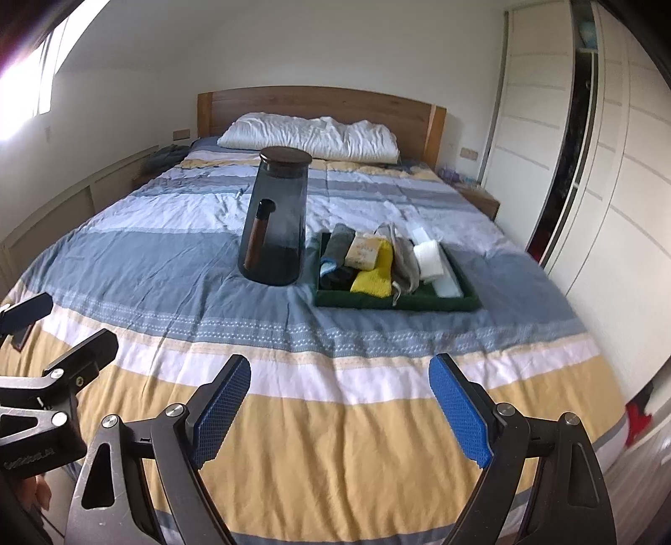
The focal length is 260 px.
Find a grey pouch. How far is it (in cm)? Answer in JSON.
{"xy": [404, 262], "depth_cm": 51.5}
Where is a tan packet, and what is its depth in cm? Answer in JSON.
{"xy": [362, 251], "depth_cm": 46.4}
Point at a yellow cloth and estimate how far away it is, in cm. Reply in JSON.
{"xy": [375, 272], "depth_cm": 44.9}
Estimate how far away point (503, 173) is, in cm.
155.0
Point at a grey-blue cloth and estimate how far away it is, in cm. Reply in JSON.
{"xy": [334, 247], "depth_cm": 49.2}
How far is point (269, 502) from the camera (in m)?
0.190
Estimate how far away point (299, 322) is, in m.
0.394
